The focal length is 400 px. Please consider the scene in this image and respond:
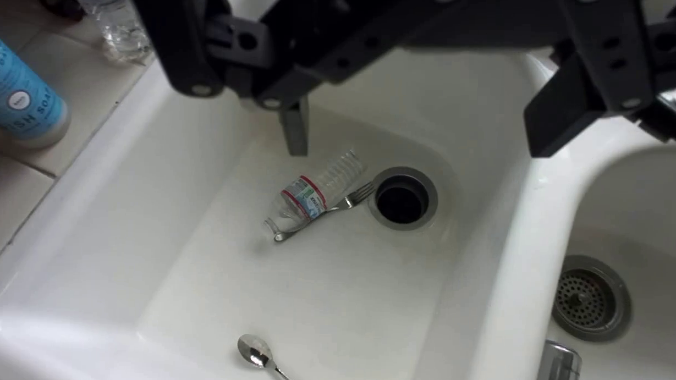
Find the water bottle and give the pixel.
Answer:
(114, 26)

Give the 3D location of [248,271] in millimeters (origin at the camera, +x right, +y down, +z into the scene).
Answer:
(-88, 81, 399)

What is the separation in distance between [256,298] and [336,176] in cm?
14.7

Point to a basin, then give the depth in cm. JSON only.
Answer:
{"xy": [337, 293], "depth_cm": 39.4}

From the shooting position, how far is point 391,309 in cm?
39.0

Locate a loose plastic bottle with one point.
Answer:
(305, 197)

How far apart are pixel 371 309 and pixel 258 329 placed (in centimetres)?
10.9

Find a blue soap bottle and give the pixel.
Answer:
(24, 95)

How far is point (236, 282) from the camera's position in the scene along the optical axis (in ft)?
1.295

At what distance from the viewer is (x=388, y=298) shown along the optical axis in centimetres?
39.4

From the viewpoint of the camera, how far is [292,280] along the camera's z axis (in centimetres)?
39.7

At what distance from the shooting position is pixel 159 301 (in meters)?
0.382

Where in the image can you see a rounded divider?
(527, 265)

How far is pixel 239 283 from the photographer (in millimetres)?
394

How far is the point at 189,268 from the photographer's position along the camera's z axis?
1.300ft

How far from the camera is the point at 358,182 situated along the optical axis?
0.434 meters

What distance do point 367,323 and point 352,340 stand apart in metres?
0.021

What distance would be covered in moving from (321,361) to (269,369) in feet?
0.157

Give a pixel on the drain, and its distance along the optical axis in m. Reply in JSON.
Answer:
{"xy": [403, 200], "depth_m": 0.429}

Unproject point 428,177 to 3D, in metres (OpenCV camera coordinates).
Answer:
(0.098, -0.014, 0.437)
